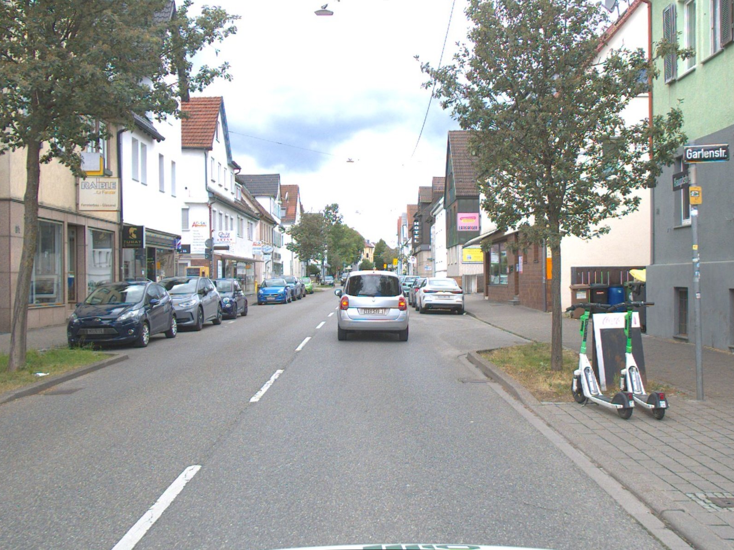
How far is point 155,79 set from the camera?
11793 millimetres

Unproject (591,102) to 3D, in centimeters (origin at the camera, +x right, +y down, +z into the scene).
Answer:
(336, -246, 1101)

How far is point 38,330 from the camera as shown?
20.7 m

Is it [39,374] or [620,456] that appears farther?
[39,374]

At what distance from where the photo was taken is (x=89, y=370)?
40.5 feet

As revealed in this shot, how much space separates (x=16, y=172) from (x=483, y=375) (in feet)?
46.3

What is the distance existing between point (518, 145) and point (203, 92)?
227 inches

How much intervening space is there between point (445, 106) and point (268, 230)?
188 feet

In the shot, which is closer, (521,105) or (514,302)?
(521,105)

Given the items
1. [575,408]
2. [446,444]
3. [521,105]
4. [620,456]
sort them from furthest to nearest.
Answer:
1. [521,105]
2. [575,408]
3. [446,444]
4. [620,456]

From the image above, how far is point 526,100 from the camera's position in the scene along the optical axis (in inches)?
438

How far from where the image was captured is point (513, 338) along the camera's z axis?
18.6m

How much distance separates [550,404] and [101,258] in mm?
21947

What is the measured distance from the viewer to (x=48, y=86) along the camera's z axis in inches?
425

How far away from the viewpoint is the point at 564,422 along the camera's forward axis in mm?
7814

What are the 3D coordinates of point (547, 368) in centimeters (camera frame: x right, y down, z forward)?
(297, 146, 1214)

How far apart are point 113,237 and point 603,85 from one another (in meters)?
20.9

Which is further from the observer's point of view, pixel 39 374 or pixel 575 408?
pixel 39 374

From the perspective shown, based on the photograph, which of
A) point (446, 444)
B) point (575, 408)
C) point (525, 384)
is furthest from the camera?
point (525, 384)

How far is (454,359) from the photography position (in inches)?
549

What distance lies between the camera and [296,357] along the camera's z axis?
14.0 meters

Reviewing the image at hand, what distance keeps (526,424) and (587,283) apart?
17.8 metres

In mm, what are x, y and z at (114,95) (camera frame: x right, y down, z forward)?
(-3561, -2418, 10516)
